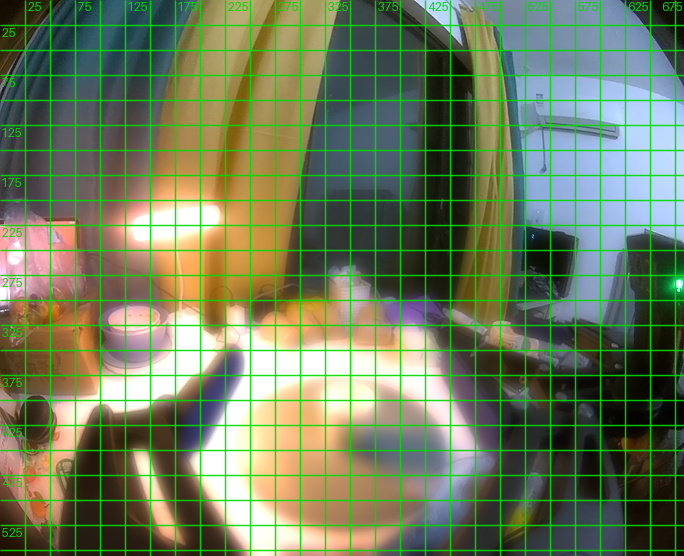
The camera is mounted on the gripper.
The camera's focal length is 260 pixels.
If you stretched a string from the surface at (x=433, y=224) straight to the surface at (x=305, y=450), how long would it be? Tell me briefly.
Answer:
Close to 120 cm.
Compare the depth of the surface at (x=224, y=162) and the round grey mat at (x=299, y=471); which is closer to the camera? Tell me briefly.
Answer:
Closer: the round grey mat at (x=299, y=471)
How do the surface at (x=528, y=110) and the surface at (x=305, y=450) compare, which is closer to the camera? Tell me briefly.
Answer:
Should be the surface at (x=305, y=450).
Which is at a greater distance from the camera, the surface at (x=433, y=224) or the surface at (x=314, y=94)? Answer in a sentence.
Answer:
That's the surface at (x=433, y=224).
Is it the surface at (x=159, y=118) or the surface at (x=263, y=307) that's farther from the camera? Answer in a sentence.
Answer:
The surface at (x=263, y=307) sits farther back.
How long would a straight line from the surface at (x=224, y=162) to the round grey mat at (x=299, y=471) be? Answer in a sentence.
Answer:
That's roughly 61 cm.
